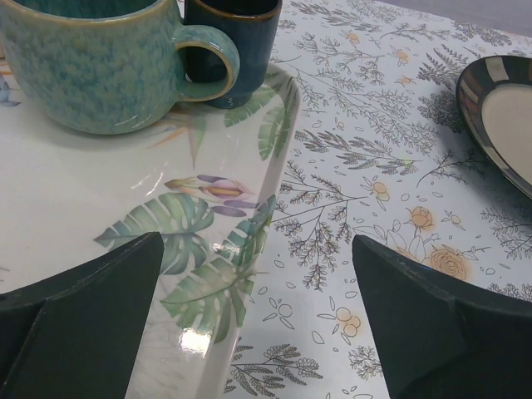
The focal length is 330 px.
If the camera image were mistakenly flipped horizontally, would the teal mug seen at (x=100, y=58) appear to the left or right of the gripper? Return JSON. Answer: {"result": "right"}
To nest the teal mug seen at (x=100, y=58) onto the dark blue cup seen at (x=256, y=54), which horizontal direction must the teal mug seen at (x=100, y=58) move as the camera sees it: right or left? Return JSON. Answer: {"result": "right"}
